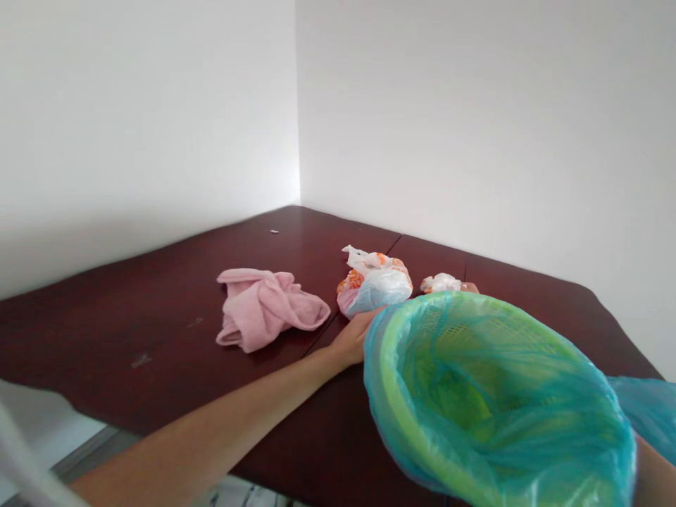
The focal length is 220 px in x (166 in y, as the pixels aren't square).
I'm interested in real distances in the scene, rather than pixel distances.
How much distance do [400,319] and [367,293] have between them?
206 millimetres

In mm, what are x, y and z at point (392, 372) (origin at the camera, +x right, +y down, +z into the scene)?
(51, 152, 207)

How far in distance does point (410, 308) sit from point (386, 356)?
81mm

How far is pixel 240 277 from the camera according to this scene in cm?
55.1

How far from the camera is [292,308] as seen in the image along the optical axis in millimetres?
443

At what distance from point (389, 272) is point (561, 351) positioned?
33.6 cm

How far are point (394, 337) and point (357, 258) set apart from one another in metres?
0.36

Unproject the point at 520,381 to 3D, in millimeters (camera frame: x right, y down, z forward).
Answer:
(251, 242, 255)

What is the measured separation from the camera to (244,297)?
472mm

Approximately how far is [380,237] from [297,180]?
1.646ft

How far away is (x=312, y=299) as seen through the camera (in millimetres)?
508

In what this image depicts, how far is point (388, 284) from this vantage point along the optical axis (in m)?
0.47

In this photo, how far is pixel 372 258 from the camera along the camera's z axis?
597 millimetres

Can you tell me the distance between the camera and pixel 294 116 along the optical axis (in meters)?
0.83

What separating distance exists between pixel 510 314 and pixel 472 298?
66 mm

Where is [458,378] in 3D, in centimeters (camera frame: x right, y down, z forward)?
(21.2, 30.4, 36.0)

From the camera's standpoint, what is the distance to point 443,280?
46.7cm

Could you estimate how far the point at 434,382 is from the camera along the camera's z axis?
36.7 centimetres
